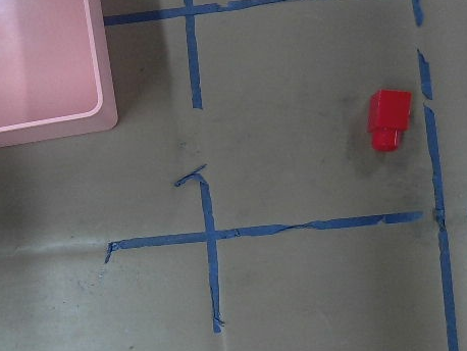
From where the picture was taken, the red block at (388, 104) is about 0.46m away.
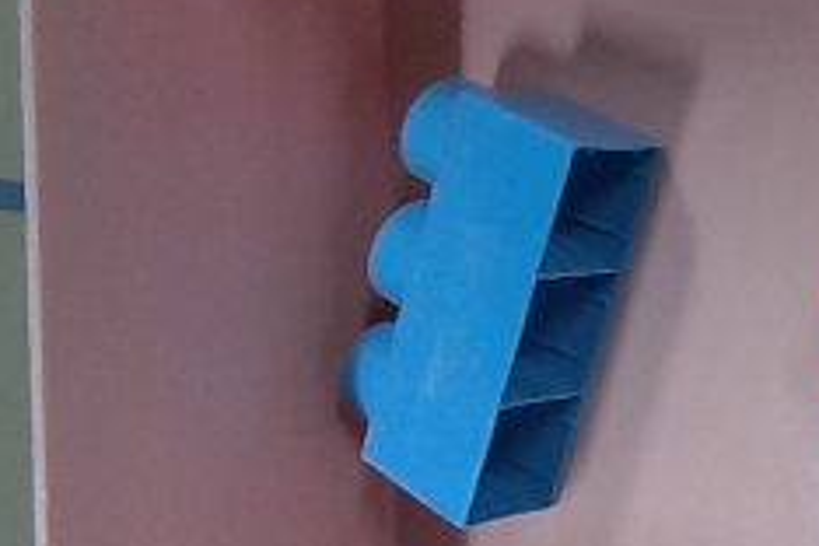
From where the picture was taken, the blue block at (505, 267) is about 0.37m away.
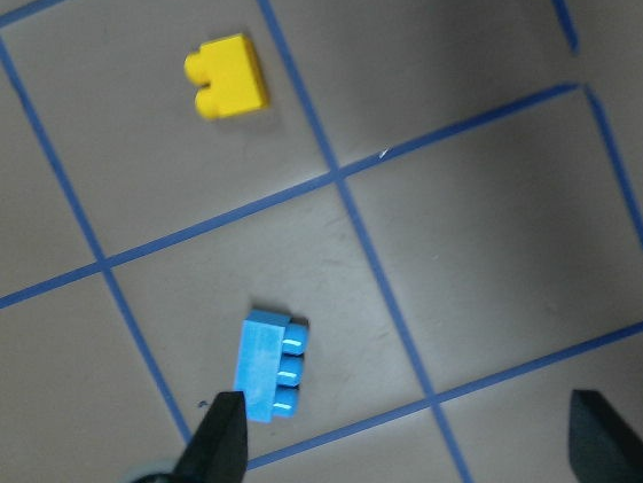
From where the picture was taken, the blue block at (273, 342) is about 0.48m away.
